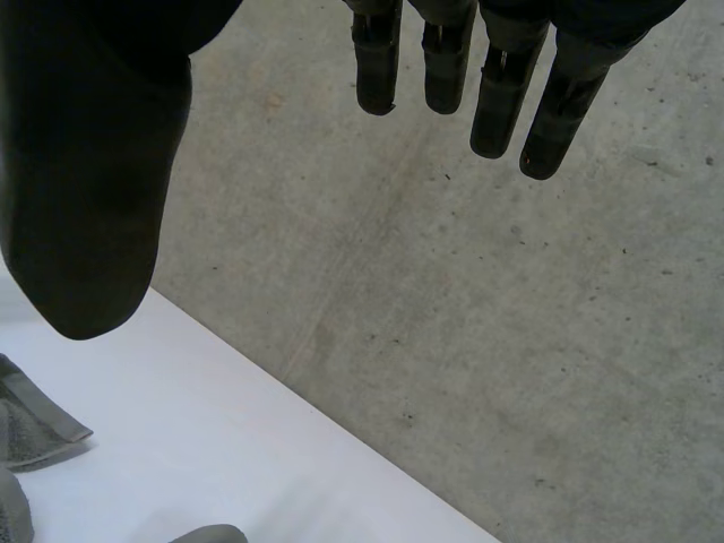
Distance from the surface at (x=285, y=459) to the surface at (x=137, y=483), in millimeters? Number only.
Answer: 190
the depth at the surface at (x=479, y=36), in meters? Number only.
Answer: 0.666
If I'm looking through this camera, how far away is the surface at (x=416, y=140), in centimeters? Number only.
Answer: 69.2
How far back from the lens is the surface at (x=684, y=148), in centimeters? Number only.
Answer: 58.2
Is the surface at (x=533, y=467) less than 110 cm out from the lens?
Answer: Yes.
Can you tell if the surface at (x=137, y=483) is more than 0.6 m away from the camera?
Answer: No.
